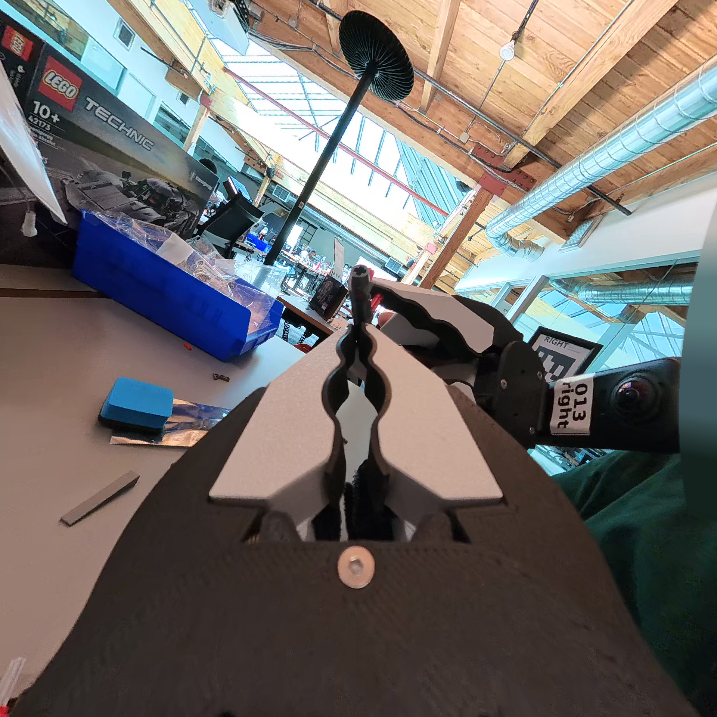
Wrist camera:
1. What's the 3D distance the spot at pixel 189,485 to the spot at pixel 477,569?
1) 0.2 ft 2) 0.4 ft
1)
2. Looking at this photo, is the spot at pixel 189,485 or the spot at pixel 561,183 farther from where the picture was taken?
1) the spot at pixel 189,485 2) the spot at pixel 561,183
2)
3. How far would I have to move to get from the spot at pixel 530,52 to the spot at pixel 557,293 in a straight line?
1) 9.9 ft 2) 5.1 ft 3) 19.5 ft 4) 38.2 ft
1)
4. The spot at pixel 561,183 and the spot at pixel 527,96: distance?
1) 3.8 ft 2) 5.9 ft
1)
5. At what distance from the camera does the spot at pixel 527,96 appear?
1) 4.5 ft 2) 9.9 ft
2)
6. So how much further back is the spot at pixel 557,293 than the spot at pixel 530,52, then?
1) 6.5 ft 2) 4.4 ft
1)
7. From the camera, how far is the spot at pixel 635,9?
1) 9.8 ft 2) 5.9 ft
2)
